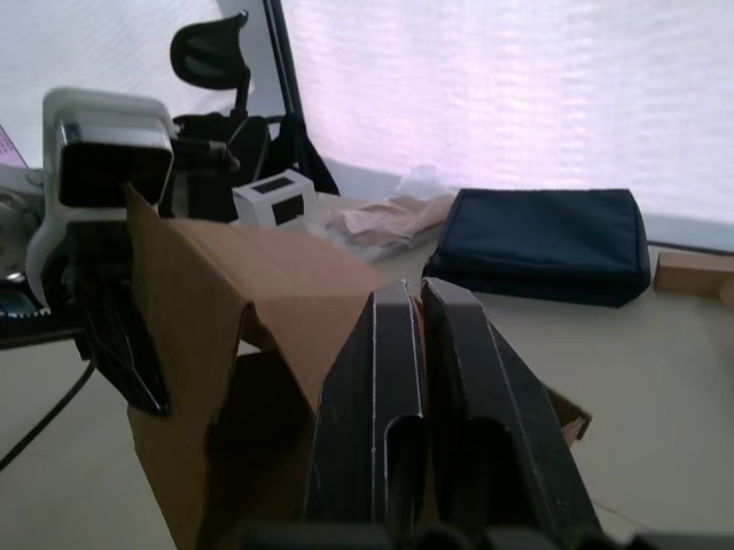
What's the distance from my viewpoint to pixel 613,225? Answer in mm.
That's 499 mm.
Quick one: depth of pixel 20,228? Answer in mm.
235 mm or so.
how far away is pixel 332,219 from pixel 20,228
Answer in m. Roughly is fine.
My estimate is 0.52 m.
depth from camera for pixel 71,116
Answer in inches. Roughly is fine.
Its depth is about 7 in.
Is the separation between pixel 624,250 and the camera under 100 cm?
yes
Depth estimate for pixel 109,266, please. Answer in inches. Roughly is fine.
Pixel 109,266 sits about 8 in away.
